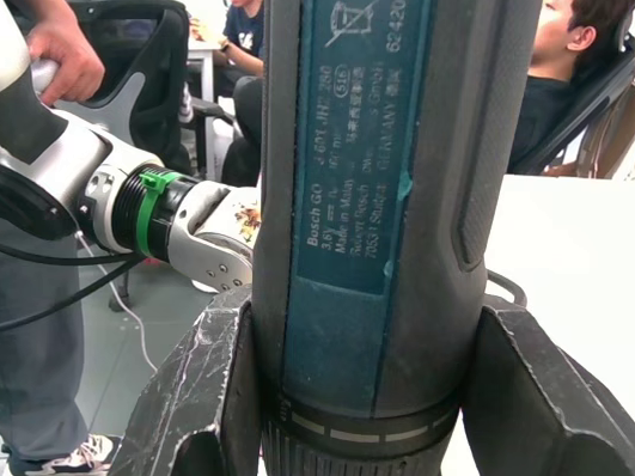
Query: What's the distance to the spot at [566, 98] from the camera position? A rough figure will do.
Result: Approx. 98 cm.
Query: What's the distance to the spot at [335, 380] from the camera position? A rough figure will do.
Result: Approx. 7 cm.
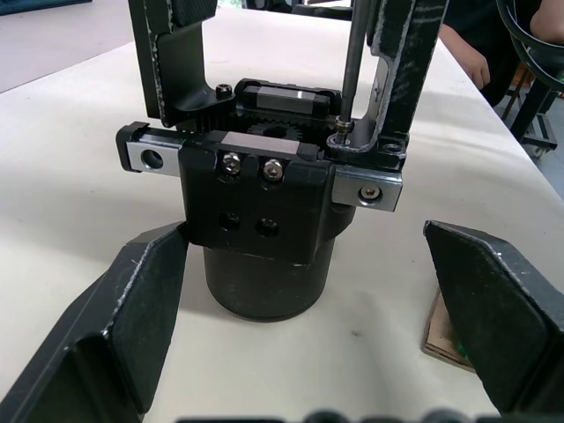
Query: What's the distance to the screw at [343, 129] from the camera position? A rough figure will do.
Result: Approx. 9 cm.
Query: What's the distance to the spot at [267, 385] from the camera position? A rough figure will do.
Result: Approx. 10 cm.
